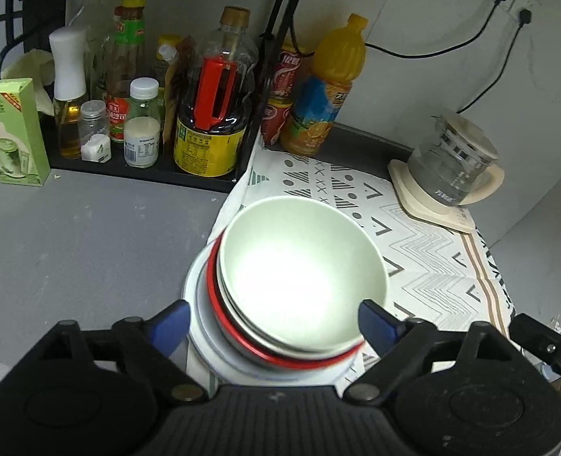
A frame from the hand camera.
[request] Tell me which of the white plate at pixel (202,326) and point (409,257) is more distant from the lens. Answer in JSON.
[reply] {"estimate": "point (409,257)"}
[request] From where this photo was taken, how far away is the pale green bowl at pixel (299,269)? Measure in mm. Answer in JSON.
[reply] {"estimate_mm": 309}
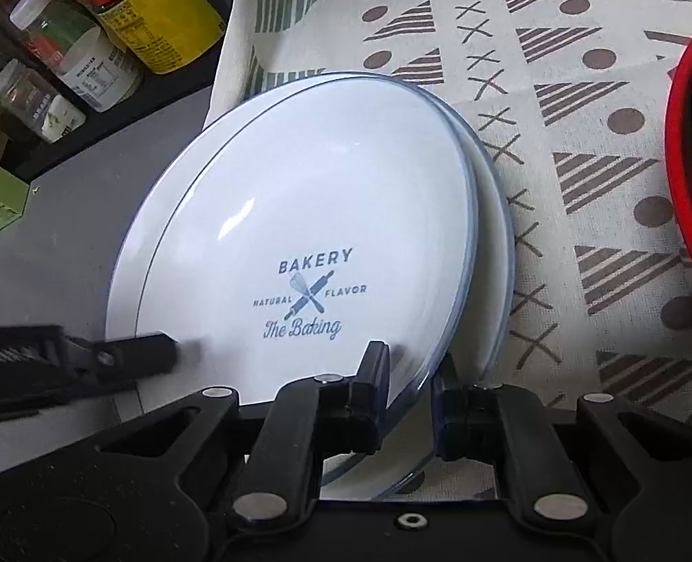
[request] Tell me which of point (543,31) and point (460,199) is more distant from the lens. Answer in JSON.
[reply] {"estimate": "point (543,31)"}
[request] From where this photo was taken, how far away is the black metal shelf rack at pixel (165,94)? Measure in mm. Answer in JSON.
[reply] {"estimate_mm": 359}
